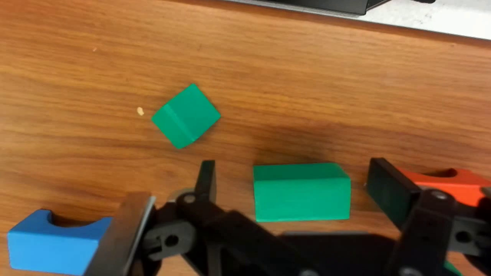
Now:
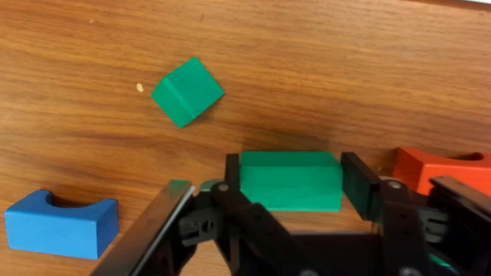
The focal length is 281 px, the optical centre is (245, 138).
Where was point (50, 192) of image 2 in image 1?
[50, 211]
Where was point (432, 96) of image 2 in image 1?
[411, 118]
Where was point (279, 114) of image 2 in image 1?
[272, 135]
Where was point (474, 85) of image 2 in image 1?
[448, 108]
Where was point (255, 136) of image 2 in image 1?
[250, 155]
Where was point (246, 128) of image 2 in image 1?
[241, 148]
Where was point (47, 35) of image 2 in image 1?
[51, 62]
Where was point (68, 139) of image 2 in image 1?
[69, 160]
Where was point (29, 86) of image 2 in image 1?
[32, 110]
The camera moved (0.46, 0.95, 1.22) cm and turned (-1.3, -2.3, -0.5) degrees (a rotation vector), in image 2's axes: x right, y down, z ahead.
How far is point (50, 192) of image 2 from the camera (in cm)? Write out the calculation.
Match in image 1: (50, 211)
Lens distortion: small
Corrected for the turn = (50, 211) rotated by (1.3, 2.3, 0.5) degrees = (67, 201)
Disparity in x = 67 - 50 = 17 px
Pixels from centre = 67 - 245 = -178 px
Depth = (focal length × move right - pixels from centre × move ahead) / disparity = (281 × 0.46 - (-178) × 1.22) / 17 = (129.26 - (-217.16)) / 17 = 346.42 / 17 = 20.4 cm
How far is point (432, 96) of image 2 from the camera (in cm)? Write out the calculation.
Match in image 1: (411, 118)
Lens distortion: small
Corrected for the turn = (411, 118) rotated by (1.3, 2.3, 0.5) degrees = (427, 113)
Disparity in y = 113 - 96 = 17 px
Pixels from centre = 113 - 138 = -25 px
Depth = (focal length × move down - pixels from centre × move ahead) / disparity = (281 × 0.95 - (-25) × 1.22) / 17 = (266.95 - (-30.5)) / 17 = 297.45 / 17 = 17.5 cm
